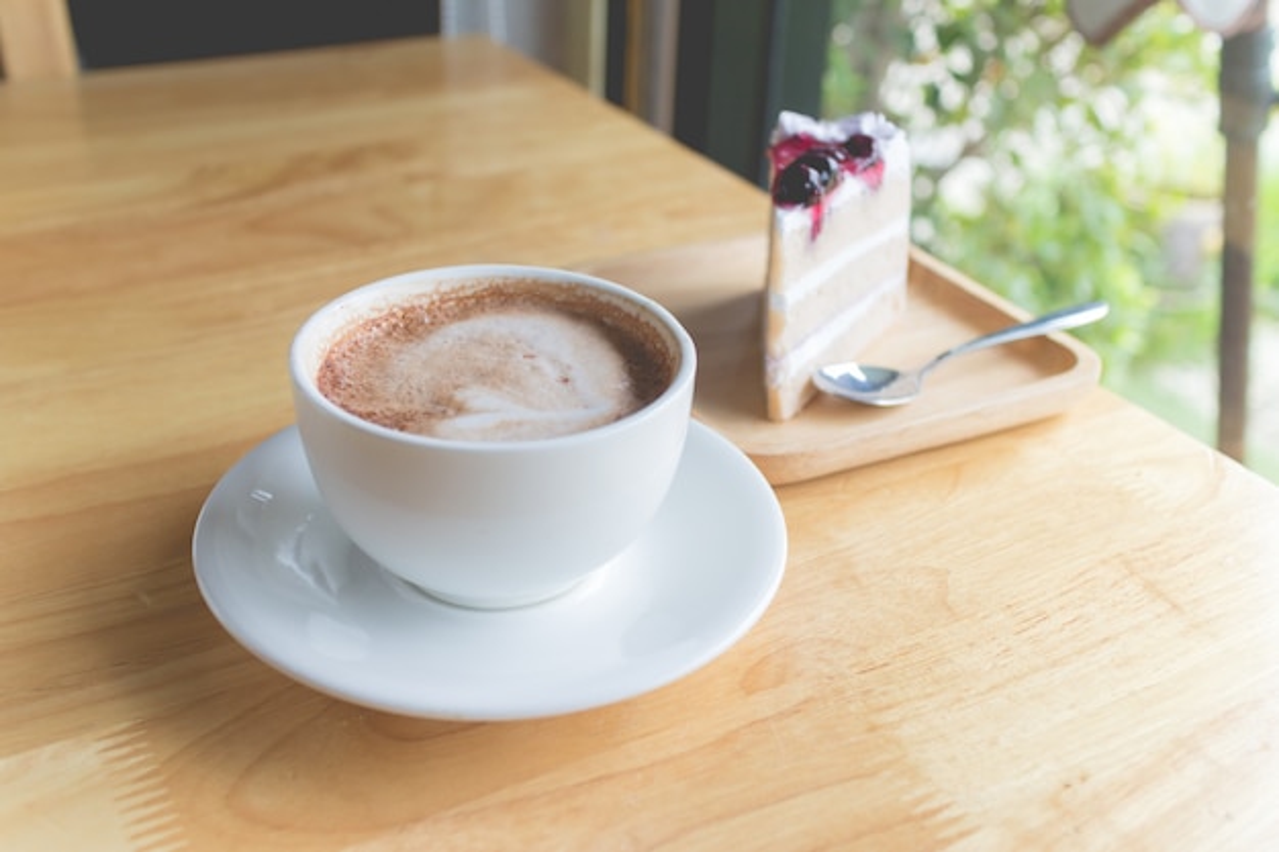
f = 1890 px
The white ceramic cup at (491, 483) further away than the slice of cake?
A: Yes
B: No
B
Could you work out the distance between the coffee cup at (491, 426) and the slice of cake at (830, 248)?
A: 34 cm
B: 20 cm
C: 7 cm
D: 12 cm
B
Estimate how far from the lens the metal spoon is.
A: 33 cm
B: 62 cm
B
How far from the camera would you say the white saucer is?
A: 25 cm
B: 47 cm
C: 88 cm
B
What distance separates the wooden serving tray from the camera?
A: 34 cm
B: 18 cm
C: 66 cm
C
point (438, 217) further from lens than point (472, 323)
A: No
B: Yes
B
